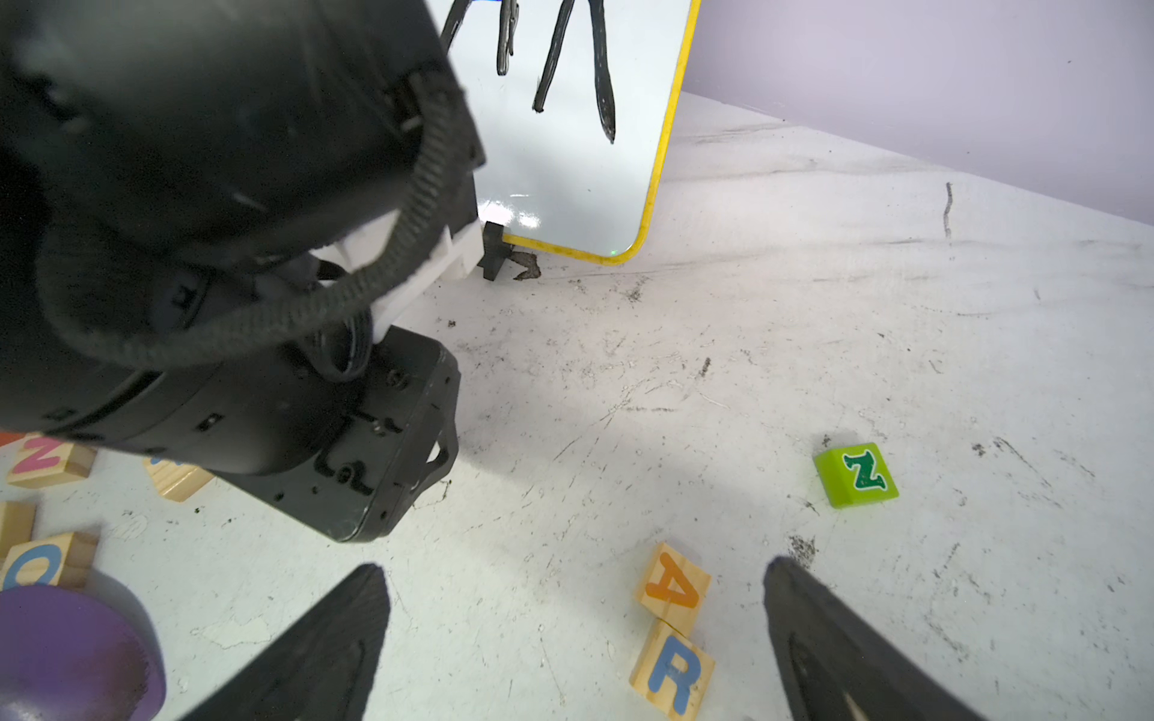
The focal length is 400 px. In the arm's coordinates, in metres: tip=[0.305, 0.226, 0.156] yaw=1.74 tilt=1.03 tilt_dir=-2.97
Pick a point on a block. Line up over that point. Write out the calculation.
Block: pixel (671, 677)
Spot straight below the gripper: (570, 608)
Gap right in the image ≈ 0.046 m
Gap up in the image ≈ -0.026 m
Image right, in the arm's axes = (cos(yaw), sin(yaw)) = (cos(1.74), sin(1.74)) = (-0.168, 0.986)
Image up, in the arm's axes = (-sin(yaw), cos(yaw)) = (-0.986, -0.168)
Move = gap right × image right + gap up × image up = 0.046 × (-0.168, 0.986) + (-0.026) × (-0.986, -0.168) = (0.018, 0.050) m
Goal = tip + move = (0.305, 0.226) + (0.018, 0.050) = (0.323, 0.276) m
Length of the move = √(0.018² + 0.050²) = 0.053 m
Lined up to begin with (within 0.02 m)? 0.053 ≥ 0.02, so no
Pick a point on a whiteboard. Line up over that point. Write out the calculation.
Whiteboard: pixel (562, 184)
Spot straight below the gripper: (570, 608)
Gap right in the image ≈ -0.008 m
Gap up in the image ≈ 0.236 m
Image right, in the arm's axes = (cos(yaw), sin(yaw)) = (cos(1.74), sin(1.74)) = (-0.168, 0.986)
Image up, in the arm's axes = (-sin(yaw), cos(yaw)) = (-0.986, -0.168)
Move = gap right × image right + gap up × image up = -0.008 × (-0.168, 0.986) + 0.236 × (-0.986, -0.168) = (-0.231, -0.048) m
Goal = tip + move = (0.305, 0.226) + (-0.231, -0.048) = (0.074, 0.178) m
Length of the move = √((-0.231)² + (-0.048)²) = 0.236 m
Lined up to begin with (within 0.02 m)? 0.236 ≥ 0.02, so no
